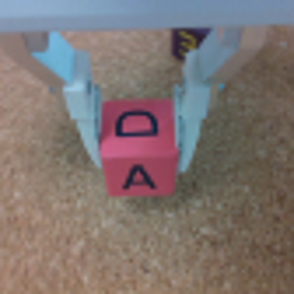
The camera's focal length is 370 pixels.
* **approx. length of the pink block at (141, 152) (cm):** 4.9
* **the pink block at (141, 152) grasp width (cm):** 3.4
